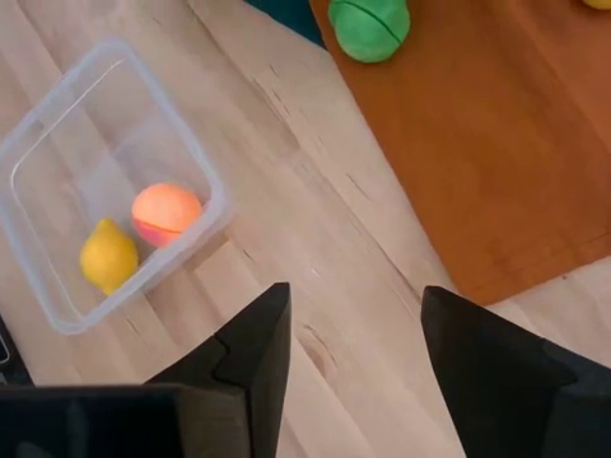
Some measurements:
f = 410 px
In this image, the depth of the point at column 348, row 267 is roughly 30.6 centimetres.
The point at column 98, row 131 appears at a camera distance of 38.5 centimetres.
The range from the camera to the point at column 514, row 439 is 6.8 centimetres.
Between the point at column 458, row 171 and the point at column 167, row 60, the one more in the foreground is the point at column 458, row 171.
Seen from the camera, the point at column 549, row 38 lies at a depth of 26.8 centimetres.
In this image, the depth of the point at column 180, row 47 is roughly 36.6 centimetres.
